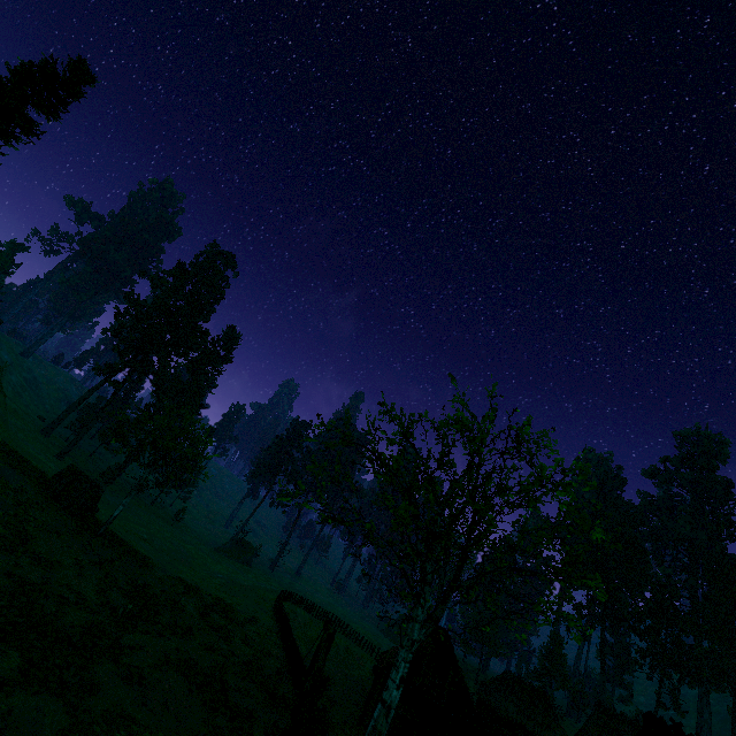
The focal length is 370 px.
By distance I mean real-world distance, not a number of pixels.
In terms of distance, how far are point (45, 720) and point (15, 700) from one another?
3.22 ft

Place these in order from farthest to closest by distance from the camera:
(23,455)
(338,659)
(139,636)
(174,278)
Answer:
(174,278) → (338,659) → (23,455) → (139,636)

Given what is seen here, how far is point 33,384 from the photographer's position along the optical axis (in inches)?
2980

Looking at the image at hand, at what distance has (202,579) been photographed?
1494 inches

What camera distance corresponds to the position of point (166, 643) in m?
18.0

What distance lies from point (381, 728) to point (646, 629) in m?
61.6

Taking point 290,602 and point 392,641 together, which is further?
point 392,641

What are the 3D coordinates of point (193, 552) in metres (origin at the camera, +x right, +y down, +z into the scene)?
(-22.81, 24.17, 48.19)

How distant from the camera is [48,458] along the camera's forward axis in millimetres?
39625

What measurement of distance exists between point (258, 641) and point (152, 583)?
8.74 meters

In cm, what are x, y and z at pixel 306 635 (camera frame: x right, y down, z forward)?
(-660, 2870, 3950)

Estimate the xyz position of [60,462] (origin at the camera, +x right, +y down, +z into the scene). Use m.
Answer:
(-37.62, 11.60, 45.00)

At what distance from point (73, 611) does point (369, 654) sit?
42.3 m

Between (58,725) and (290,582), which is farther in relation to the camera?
(290,582)

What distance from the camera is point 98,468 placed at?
61688 millimetres

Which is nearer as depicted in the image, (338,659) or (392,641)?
(338,659)

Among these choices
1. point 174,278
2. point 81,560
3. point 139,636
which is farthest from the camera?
point 174,278

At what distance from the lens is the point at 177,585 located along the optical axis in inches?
1094

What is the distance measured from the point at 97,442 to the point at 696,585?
119234 millimetres

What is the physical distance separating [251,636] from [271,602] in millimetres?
13167

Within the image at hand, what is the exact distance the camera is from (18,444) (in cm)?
3138

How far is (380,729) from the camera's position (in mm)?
13180

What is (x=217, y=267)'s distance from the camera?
68438 mm
